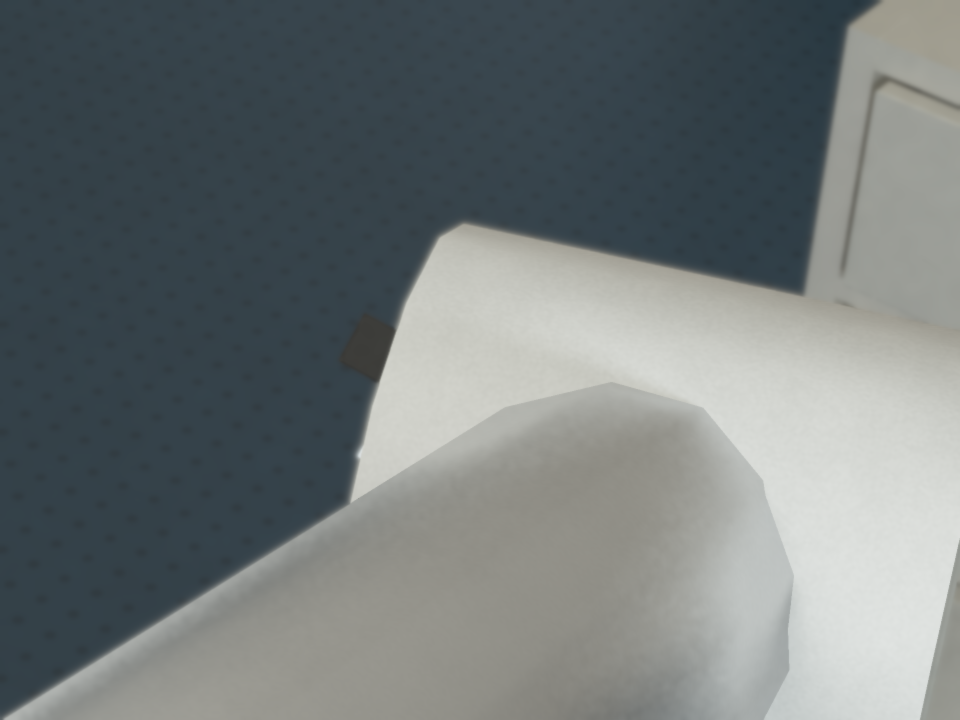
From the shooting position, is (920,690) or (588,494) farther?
(920,690)

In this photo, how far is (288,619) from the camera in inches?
14.18

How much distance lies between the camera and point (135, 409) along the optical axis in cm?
232.6

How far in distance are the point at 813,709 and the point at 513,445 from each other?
0.196 ft

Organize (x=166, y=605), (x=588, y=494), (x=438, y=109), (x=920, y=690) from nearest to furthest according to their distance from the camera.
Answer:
(x=588, y=494), (x=920, y=690), (x=166, y=605), (x=438, y=109)

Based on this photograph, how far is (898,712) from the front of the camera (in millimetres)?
444

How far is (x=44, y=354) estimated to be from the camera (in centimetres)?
237.0

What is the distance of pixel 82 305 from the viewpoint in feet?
7.948

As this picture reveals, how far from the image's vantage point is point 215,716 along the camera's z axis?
1.098 ft

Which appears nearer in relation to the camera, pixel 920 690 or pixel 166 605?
pixel 920 690

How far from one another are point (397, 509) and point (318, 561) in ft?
0.073

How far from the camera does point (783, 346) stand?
46.0 centimetres

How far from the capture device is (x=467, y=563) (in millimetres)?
384

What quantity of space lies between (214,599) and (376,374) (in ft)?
0.806

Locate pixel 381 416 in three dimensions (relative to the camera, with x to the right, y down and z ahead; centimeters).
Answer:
(-1.4, 0.8, 45.4)

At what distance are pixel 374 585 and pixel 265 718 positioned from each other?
4.0 cm

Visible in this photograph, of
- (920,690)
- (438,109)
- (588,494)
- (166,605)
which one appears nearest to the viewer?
(588,494)

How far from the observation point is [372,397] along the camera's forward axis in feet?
7.738

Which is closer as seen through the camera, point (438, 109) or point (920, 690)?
point (920, 690)

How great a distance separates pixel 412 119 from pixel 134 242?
290mm

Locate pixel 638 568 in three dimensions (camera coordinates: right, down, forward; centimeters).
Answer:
(2.0, 2.6, 40.6)

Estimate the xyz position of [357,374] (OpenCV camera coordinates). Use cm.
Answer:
(-8.9, 1.1, 237.9)

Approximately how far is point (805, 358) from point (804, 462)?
1.8 centimetres
